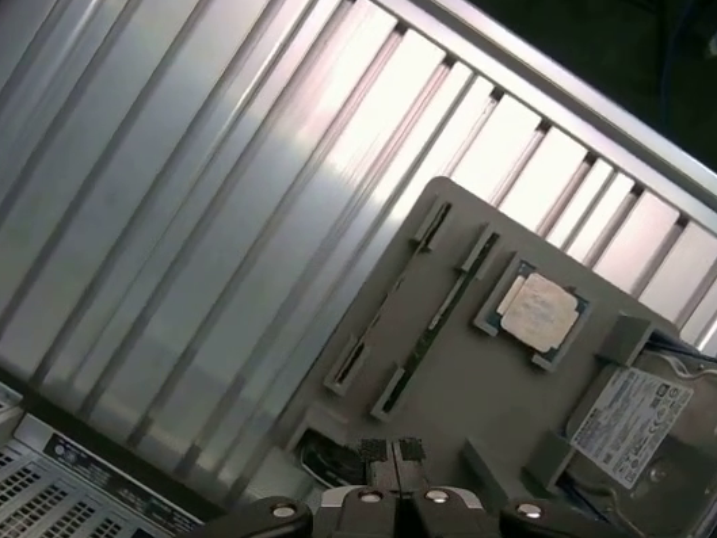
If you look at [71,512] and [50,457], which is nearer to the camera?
[71,512]

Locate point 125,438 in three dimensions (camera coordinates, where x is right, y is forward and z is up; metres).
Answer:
(-0.162, 0.363, -0.118)

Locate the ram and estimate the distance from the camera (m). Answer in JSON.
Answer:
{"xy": [438, 316], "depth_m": 0.354}

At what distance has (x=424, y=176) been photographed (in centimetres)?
37.0

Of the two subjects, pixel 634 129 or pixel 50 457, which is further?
pixel 634 129

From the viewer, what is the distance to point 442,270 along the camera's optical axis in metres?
0.36

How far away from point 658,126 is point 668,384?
3.597 feet

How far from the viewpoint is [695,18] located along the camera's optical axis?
116.9 cm

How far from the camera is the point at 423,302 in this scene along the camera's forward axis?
1.188ft

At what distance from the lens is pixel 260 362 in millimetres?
368

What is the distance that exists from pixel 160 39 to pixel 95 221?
0.13m

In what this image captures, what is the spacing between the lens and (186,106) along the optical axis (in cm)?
36.5

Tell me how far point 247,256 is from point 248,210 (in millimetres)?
32

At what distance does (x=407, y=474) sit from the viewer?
0.410ft

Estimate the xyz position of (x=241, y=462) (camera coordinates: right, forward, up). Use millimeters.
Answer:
(-81, 367, -136)

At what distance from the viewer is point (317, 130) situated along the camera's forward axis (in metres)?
0.37

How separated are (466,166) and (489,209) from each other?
0.113 feet
